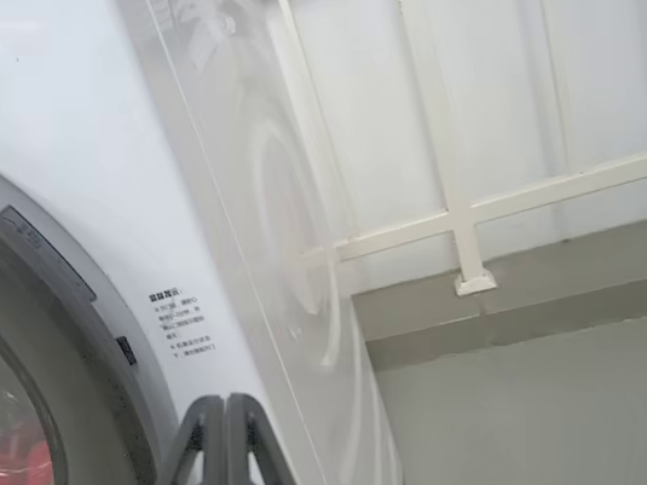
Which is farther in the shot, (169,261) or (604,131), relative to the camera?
(604,131)

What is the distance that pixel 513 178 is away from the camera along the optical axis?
113.9 cm

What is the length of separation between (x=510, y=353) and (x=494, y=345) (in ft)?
0.12

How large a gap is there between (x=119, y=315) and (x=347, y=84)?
82.0 centimetres

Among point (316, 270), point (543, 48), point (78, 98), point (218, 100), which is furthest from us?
point (543, 48)

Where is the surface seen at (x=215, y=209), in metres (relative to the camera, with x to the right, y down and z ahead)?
(-0.065, -0.020, 0.355)

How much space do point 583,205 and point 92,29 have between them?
1.09 m

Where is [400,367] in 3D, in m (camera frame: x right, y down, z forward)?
(0.135, 0.225, 1.093)

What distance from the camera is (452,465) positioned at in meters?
0.83

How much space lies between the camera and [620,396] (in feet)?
2.85

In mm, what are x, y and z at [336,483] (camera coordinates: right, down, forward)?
(11, 186, 452)

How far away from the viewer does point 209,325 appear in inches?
13.54

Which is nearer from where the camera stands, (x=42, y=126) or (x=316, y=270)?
(x=42, y=126)

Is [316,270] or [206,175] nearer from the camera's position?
[206,175]

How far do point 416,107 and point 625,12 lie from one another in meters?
0.33

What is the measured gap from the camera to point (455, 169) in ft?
3.56

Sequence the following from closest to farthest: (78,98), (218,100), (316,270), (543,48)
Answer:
1. (78,98)
2. (218,100)
3. (316,270)
4. (543,48)

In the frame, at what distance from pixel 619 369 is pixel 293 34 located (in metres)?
0.69

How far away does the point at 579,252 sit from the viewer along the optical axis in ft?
3.90

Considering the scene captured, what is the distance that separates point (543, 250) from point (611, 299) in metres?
0.21

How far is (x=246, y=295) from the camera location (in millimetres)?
369

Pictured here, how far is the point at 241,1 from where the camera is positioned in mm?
568

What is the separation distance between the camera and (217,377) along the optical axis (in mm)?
354
